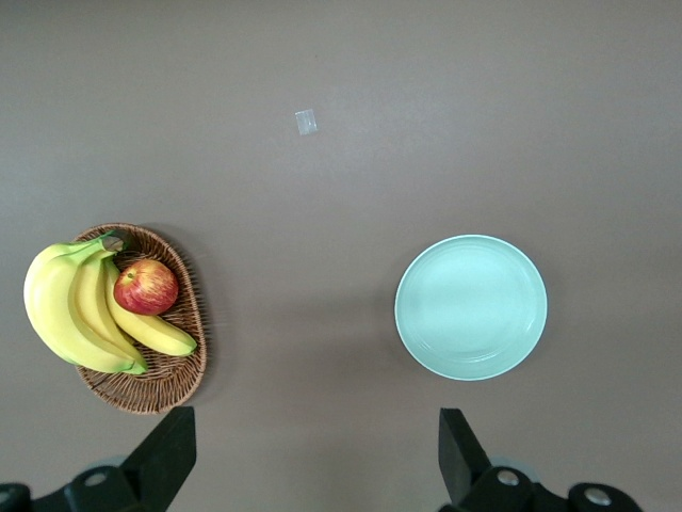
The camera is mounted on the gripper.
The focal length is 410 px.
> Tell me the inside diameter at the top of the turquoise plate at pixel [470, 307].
7 inches.
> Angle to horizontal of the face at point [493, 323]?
3°.
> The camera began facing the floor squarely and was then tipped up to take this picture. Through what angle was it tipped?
10°.
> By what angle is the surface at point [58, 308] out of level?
34°.
